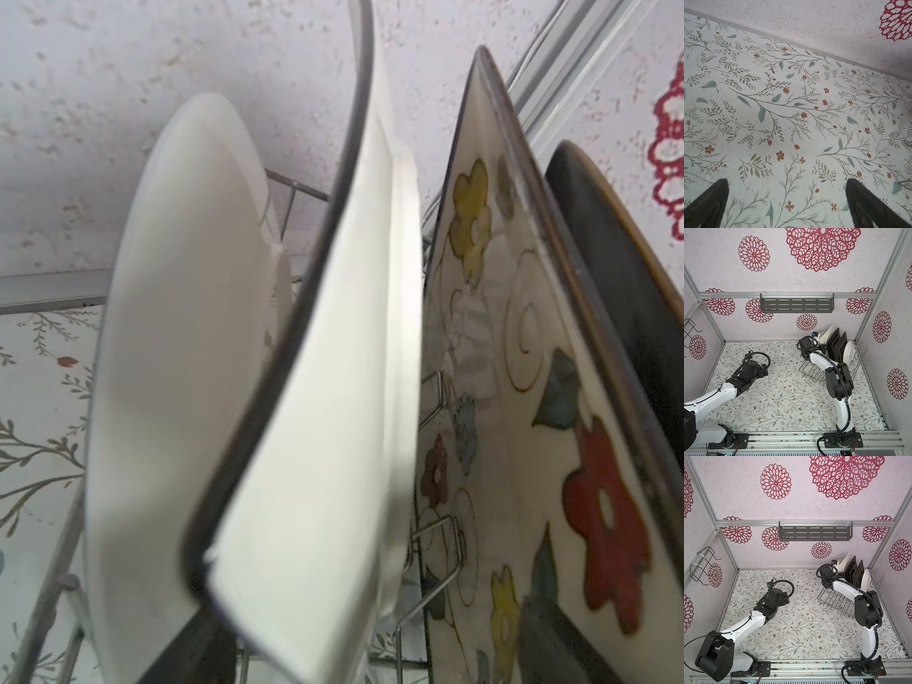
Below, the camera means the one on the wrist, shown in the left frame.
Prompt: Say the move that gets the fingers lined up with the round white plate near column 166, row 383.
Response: 1.8 inches left and 1.4 inches up.

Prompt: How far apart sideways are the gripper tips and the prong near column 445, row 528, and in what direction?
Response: My estimate is 1.3 inches right.

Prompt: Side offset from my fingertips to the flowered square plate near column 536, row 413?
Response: Around 1.8 inches right.

